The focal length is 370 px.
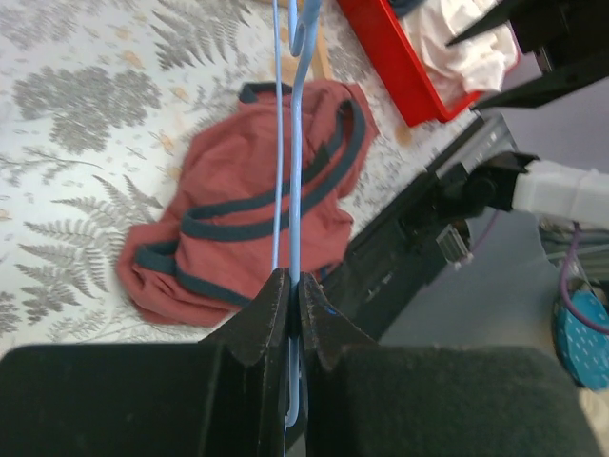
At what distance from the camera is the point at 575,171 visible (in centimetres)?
45.7

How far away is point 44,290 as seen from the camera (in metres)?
0.328

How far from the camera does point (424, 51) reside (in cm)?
55.0

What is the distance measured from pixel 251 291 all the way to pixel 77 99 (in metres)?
0.255

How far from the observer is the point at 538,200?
468 millimetres

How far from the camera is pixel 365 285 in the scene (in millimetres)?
520

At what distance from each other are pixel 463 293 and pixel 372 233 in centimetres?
21.7

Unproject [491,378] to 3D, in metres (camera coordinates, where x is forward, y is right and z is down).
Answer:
(0.032, 0.017, 0.012)

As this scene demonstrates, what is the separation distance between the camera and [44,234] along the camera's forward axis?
0.334 metres

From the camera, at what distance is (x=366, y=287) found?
0.519m

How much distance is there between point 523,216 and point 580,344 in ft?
0.918

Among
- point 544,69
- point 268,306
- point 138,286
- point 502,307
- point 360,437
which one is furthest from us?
point 502,307

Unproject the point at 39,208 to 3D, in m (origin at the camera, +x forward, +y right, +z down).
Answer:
(0.334, -0.233, -0.021)

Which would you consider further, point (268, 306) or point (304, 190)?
point (304, 190)

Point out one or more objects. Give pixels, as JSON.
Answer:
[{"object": "hanger wire", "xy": [295, 143]}]

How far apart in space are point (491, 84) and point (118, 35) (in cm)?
52.8

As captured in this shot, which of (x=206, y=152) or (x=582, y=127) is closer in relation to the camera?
(x=206, y=152)

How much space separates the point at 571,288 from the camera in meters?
0.777
